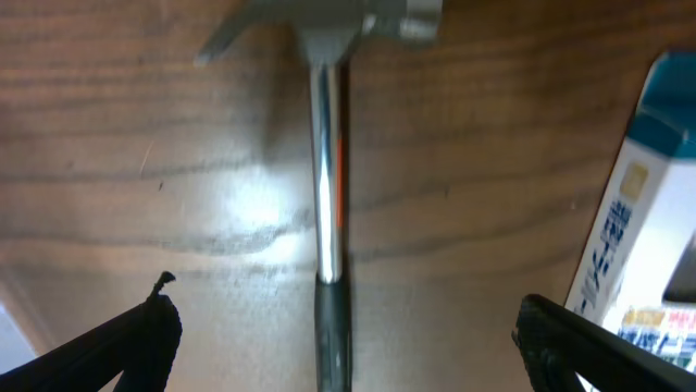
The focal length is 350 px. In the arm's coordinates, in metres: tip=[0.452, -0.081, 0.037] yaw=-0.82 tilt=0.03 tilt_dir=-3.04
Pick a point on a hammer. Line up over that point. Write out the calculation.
Hammer: at (332, 23)
Going straight down, the gripper lands at: (346, 237)
Offset right in the image ≈ -0.005 m
Offset up in the image ≈ 0.073 m
Image right, in the arm's axes = (cos(yaw), sin(yaw)) = (cos(-0.82), sin(-0.82)) = (0.682, -0.731)
Image up, in the arm's axes = (-sin(yaw), cos(yaw)) = (0.731, 0.682)
Move = offset right * image right + offset up * image up = -0.005 * (0.682, -0.731) + 0.073 * (0.731, 0.682) = (0.050, 0.053) m
Target = tip + move = (0.452, -0.081) + (0.050, 0.053) = (0.502, -0.028) m
Length of the move = sqrt(0.050^2 + 0.053^2) = 0.073 m
Lined up before moving (within 0.02 m)? 0.073 >= 0.02, so no
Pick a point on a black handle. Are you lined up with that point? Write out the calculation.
Black handle: at (332, 298)
Going straight down, the gripper lands at: (346, 237)
Offset right in the image ≈ -0.006 m
Offset up in the image ≈ -0.029 m
Image right, in the arm's axes = (cos(yaw), sin(yaw)) = (cos(-0.82), sin(-0.82)) = (0.682, -0.731)
Image up, in the arm's axes = (-sin(yaw), cos(yaw)) = (0.731, 0.682)
Move = offset right * image right + offset up * image up = -0.006 * (0.682, -0.731) + (-0.029) * (0.731, 0.682) = (-0.025, -0.015) m
Target = tip + move = (0.452, -0.081) + (-0.025, -0.015) = (0.427, -0.096) m
Length of the move = sqrt((-0.025)^2 + (-0.015)^2) = 0.029 m
Lined up (within 0.02 m)? 0.029 >= 0.02, so no
